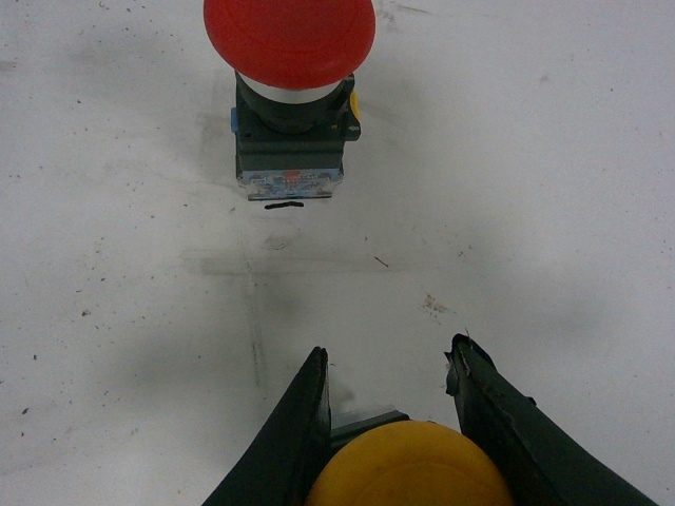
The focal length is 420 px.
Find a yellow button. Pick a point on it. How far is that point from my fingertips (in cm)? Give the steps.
Where the fingertips would meet: at (370, 352), depth ≈ 10.0 cm
Yellow button: at (407, 469), depth ≈ 6.8 cm
Forward = object depth - fingertip depth = 6.8 - 10.0 = -3.2 cm
Right of the fingertips ≈ 0.3 cm
Down from the fingertips ≈ 1.2 cm
Total distance = √(forward² + right² + down²) = √((-3.2)² + 0.3² + 1.2²) = 3.4 cm
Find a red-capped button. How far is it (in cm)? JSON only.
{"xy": [289, 43], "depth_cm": 9.1}
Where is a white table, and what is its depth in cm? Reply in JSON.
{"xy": [527, 159], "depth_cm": 18.6}
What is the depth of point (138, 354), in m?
0.143
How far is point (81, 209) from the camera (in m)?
0.154
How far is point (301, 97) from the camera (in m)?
0.108
